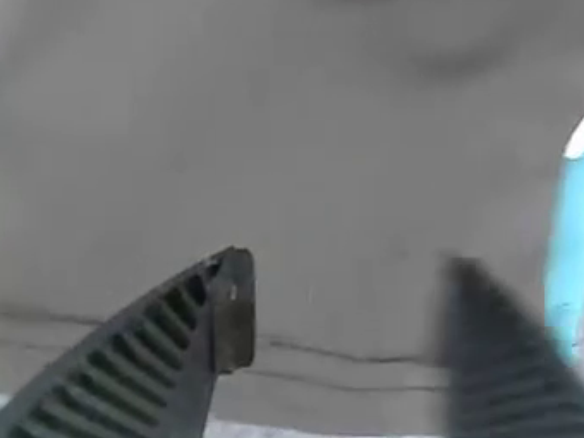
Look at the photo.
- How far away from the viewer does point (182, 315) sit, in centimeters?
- 12 cm.
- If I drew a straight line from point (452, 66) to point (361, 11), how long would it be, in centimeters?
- 3 cm.
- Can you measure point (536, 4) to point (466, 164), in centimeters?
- 4 cm.
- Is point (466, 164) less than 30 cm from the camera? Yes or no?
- Yes.
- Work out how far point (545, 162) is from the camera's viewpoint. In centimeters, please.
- 19 cm.
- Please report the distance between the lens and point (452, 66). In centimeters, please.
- 19 cm.
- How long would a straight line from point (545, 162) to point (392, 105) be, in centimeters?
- 4 cm.
